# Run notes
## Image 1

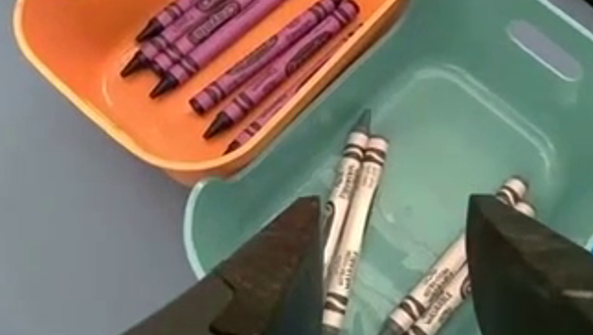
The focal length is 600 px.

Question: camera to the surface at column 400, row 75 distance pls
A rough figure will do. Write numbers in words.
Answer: ten inches

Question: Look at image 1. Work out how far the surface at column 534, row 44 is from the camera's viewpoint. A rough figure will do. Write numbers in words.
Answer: nine inches

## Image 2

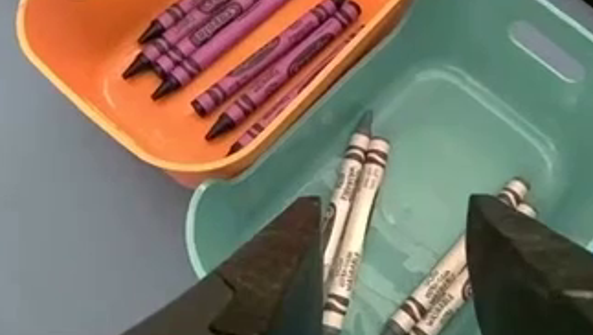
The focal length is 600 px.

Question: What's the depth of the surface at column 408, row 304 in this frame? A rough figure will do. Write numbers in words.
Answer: nine inches

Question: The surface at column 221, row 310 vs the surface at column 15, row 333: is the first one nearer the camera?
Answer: yes

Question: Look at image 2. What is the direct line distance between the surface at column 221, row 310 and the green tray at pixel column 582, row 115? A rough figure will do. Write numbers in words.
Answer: eight inches

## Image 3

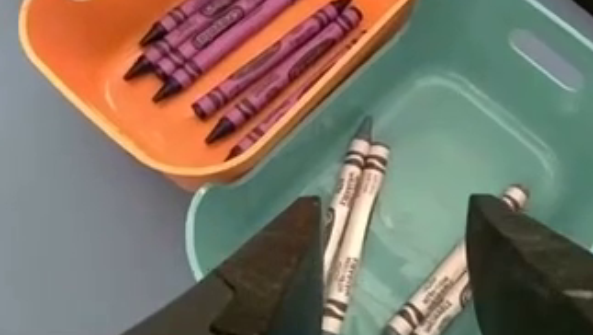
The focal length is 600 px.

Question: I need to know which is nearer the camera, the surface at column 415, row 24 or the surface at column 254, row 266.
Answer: the surface at column 254, row 266

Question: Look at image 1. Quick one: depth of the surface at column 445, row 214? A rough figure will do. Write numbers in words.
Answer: ten inches

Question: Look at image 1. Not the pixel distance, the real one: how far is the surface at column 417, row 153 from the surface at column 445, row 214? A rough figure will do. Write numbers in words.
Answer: one inch

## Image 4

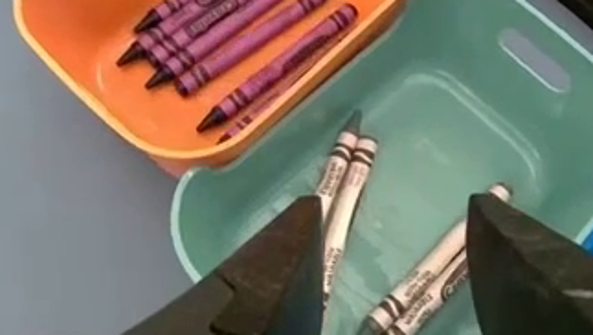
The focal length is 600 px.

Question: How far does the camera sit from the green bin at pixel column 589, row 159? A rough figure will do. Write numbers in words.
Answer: nine inches

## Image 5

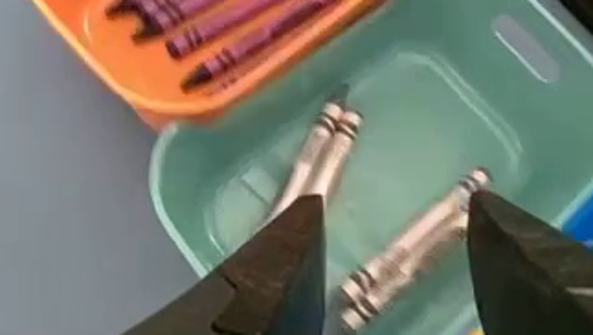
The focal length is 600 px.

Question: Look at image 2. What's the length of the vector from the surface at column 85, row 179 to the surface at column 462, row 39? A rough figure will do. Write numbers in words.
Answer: seven inches

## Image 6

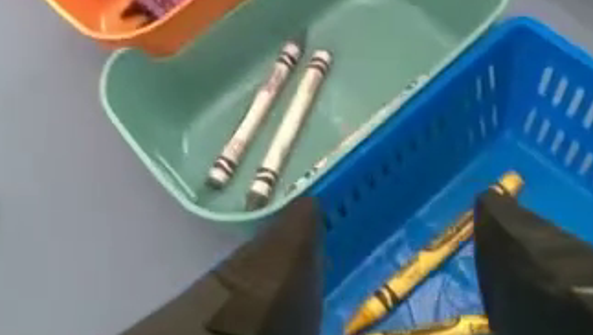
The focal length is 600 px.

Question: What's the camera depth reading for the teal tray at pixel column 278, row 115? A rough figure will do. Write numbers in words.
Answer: eleven inches

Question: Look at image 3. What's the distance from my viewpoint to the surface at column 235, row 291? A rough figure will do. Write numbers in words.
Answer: three inches

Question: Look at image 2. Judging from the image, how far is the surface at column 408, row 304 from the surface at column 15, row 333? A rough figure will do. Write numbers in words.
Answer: six inches

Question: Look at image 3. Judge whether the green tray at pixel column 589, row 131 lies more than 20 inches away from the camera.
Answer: no

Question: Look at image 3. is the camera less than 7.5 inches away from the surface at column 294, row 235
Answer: yes

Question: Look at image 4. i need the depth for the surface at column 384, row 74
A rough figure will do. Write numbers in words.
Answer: ten inches

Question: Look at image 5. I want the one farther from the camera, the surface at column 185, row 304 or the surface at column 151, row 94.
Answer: the surface at column 151, row 94

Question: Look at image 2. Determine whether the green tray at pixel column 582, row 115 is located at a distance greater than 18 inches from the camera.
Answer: no

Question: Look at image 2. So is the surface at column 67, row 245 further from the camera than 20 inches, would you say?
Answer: no

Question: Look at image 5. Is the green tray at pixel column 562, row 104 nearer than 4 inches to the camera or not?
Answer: no

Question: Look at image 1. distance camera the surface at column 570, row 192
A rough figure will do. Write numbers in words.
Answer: nine inches

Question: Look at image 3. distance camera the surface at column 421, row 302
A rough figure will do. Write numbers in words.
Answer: nine inches

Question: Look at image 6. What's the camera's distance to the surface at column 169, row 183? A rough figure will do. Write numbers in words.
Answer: eight inches

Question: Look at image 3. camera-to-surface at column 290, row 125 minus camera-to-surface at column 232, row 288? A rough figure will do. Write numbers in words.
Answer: five inches

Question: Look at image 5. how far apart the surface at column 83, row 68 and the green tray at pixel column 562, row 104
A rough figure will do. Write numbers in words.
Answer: eight inches

